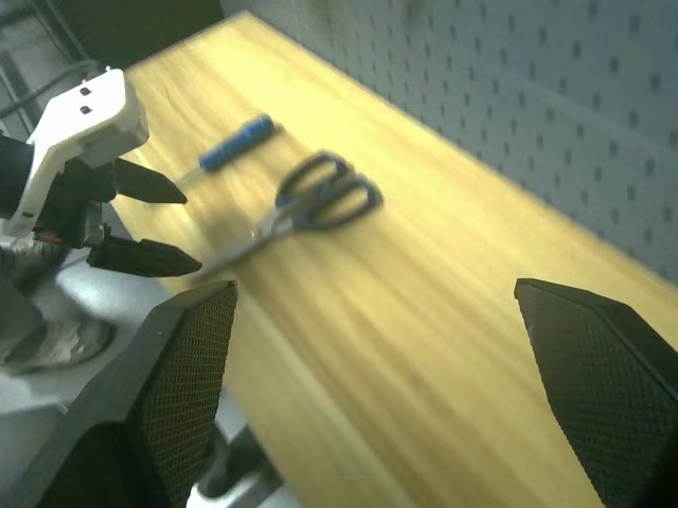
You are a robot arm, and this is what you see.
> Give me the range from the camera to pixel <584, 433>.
Approximately 3.0 inches
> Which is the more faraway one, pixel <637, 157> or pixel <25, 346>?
Pixel <25, 346>
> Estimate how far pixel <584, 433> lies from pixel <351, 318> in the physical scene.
Approximately 8.2 inches
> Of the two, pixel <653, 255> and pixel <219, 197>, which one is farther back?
Pixel <219, 197>
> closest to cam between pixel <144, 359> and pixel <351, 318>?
Pixel <144, 359>
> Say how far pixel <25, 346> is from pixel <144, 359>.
Approximately 41.6 inches
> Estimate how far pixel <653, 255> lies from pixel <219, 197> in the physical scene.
Approximately 13.0 inches
